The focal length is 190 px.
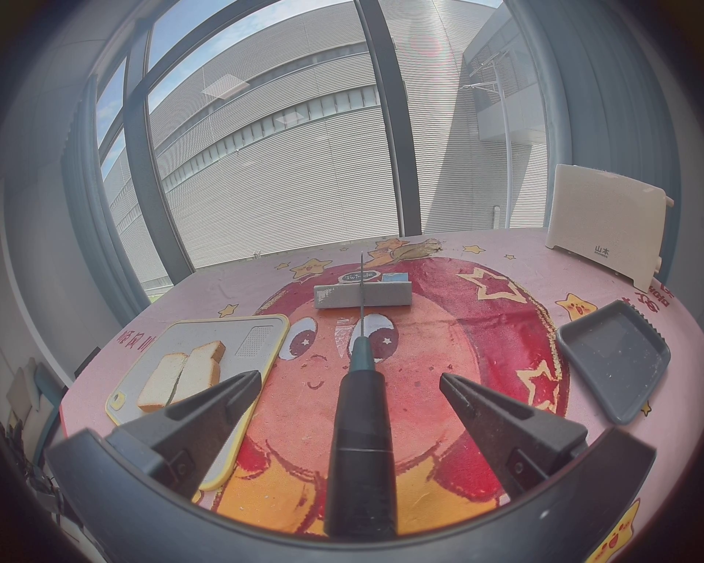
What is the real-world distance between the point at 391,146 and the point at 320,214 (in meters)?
0.404

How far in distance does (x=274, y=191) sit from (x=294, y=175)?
0.420 feet

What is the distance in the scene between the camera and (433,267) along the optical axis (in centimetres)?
27.0

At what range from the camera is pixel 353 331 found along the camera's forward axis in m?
0.189

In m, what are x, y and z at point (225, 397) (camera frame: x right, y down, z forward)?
(-0.051, 0.047, 0.064)

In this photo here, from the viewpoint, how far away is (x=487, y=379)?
0.112 metres

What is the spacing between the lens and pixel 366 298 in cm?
21.3

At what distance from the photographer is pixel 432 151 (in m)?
0.586

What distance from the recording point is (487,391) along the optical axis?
0.065 metres

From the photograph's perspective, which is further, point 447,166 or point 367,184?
point 367,184

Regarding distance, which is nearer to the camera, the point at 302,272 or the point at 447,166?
the point at 302,272

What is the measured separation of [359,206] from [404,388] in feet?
2.482

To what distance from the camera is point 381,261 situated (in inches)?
12.73

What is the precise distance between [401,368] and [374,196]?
2.408 feet

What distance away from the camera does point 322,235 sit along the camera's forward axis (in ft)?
2.816

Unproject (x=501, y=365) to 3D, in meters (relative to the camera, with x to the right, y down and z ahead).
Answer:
(0.115, 0.063, 0.118)

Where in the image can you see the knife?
(360, 432)

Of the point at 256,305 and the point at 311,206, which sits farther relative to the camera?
the point at 311,206
